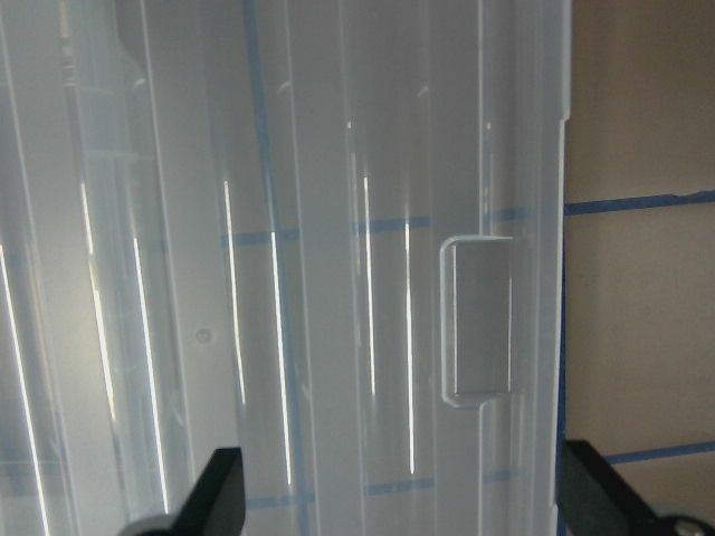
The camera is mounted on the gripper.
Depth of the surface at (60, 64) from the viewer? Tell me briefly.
38.3 cm or so.
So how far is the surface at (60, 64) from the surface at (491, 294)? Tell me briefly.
~38.3 cm
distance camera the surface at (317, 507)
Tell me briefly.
Approximately 47.1 cm.
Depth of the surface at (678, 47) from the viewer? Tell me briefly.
I'd estimate 42.5 cm.
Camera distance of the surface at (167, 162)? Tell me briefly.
Approximately 40.6 cm.
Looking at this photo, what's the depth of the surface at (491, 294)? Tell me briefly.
About 44.9 cm from the camera.
